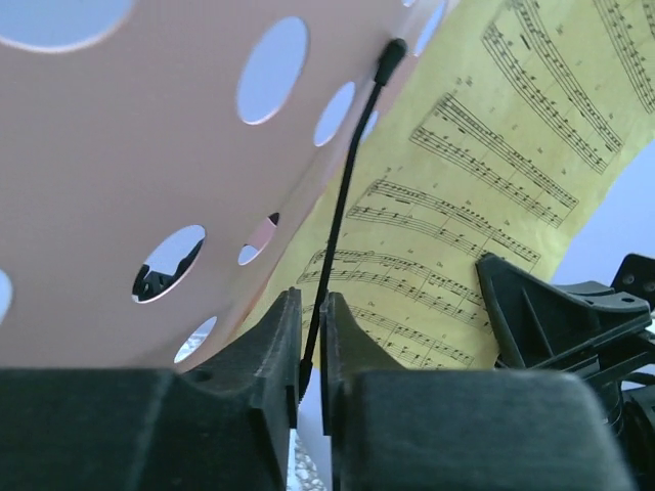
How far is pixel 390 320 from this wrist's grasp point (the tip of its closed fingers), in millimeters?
117

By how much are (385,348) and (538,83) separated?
0.565 ft

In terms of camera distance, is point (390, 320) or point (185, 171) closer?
point (185, 171)

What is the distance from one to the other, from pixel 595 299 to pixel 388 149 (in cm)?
19.3

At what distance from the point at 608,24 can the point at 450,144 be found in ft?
0.30

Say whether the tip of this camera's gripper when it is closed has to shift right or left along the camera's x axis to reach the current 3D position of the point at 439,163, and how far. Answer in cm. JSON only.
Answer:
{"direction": "right", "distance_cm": 6.1}

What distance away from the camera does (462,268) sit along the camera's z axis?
0.25 m

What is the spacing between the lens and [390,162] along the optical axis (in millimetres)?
190

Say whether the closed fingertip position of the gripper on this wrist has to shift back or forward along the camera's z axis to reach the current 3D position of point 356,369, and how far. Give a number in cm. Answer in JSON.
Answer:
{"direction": "back", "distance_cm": 7.1}

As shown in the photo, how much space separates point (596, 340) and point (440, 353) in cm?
10.0

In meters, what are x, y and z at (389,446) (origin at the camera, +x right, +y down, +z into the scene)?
(0.004, 0.015, 0.030)

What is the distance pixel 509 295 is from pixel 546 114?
0.368 feet

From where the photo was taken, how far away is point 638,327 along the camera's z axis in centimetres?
26.2

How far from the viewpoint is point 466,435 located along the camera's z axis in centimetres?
3.0

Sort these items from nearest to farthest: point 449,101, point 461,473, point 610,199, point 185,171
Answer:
1. point 461,473
2. point 185,171
3. point 449,101
4. point 610,199

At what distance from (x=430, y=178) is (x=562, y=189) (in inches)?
4.01

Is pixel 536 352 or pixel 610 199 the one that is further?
pixel 610 199

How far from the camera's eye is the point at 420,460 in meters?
0.03

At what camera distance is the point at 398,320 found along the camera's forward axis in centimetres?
25.6

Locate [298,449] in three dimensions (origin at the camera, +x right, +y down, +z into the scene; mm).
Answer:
(-73, 447, 896)

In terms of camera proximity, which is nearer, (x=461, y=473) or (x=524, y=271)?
(x=461, y=473)

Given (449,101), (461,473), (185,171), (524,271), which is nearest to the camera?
(461,473)

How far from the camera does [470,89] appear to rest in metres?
0.18

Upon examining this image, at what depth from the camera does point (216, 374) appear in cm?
7.3

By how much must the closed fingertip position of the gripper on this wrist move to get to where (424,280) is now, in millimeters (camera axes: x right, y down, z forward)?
(64, 0, 98)

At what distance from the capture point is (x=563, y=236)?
0.869ft

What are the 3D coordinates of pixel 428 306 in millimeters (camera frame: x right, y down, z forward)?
(62, 36, 256)
